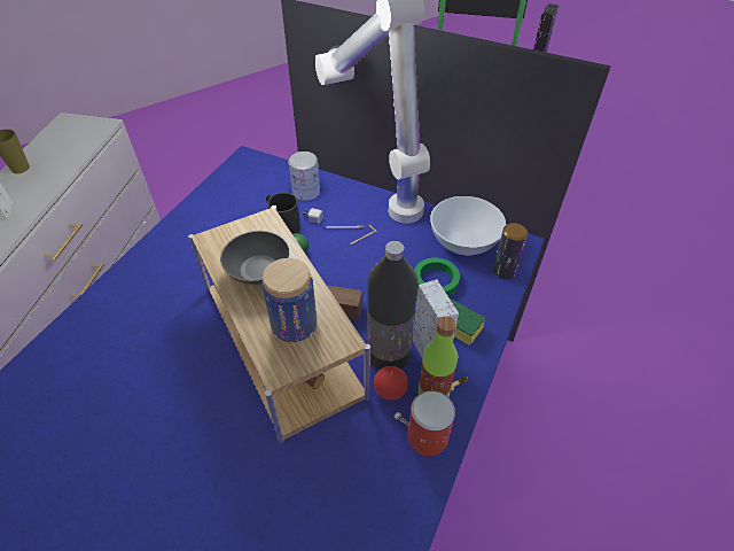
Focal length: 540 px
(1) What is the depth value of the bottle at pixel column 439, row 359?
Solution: 0.92 meters
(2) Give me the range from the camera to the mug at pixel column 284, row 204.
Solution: 1.35 meters
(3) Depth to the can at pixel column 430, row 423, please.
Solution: 0.90 meters
